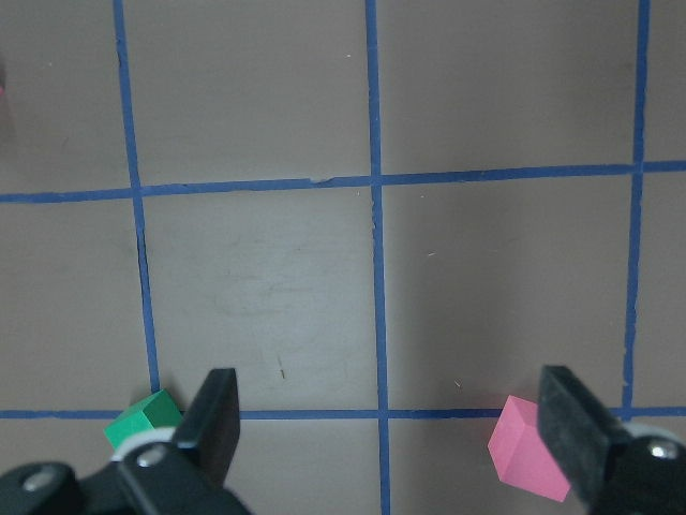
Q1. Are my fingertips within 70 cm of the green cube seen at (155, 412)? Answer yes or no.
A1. Yes

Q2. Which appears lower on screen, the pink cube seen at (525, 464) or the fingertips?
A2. The pink cube seen at (525, 464)

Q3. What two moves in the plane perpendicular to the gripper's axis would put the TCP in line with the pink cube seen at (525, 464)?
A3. 13.8 cm right, 20.2 cm down

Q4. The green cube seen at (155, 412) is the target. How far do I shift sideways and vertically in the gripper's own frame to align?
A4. 21.5 cm left, 18.6 cm down

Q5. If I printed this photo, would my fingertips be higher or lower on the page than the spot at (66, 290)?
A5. Lower

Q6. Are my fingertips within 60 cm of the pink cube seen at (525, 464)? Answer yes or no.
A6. Yes

